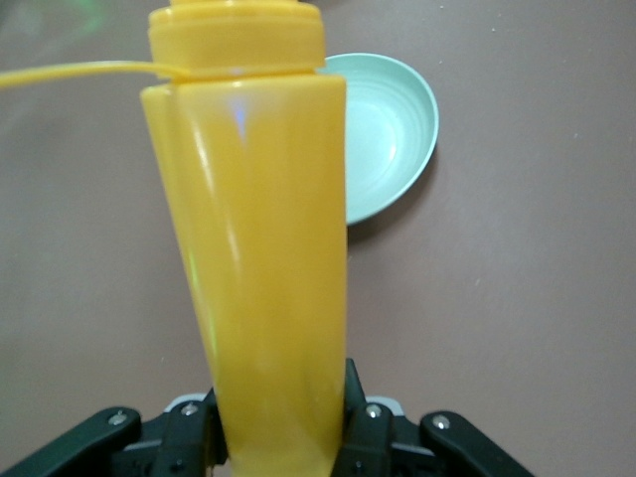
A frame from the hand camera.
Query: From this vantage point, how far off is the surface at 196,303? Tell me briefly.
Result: The depth of the surface at 196,303 is 91mm.
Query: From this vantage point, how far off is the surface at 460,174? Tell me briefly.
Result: The depth of the surface at 460,174 is 331mm.
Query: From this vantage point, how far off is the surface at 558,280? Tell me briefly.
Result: The depth of the surface at 558,280 is 275mm.
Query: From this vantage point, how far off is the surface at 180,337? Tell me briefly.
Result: The depth of the surface at 180,337 is 348mm.
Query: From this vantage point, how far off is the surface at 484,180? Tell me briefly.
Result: The depth of the surface at 484,180 is 323mm.
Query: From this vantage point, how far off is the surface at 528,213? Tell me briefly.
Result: The depth of the surface at 528,213 is 301mm.
